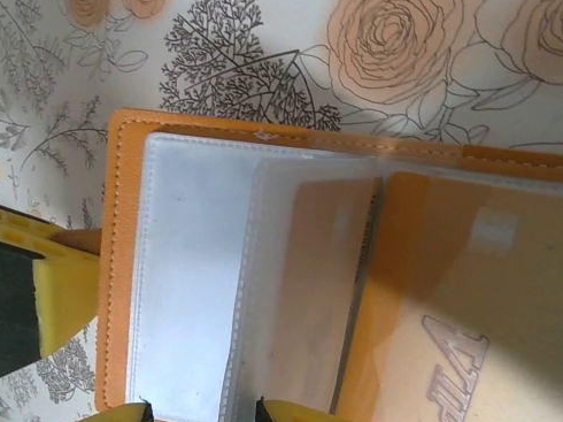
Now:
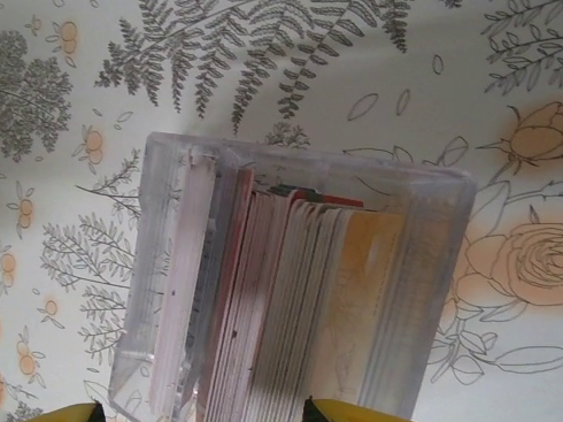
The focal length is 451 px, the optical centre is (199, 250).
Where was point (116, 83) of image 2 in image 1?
out of view
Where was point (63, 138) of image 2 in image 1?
out of view
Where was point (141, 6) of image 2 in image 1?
out of view
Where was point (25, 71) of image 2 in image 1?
out of view
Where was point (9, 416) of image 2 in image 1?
[178, 21]
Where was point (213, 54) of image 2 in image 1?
out of view
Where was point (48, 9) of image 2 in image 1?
out of view
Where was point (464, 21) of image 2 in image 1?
out of view
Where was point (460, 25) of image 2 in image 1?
out of view
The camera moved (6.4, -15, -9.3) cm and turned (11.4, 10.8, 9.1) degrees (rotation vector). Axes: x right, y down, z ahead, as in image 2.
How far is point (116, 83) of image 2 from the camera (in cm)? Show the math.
Same point in image 1: out of view, so can't triangulate
Depth by eye ≈ 21.7 cm
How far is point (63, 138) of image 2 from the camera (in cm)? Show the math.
Same point in image 1: out of view, so can't triangulate
Depth by eye ≈ 23.6 cm
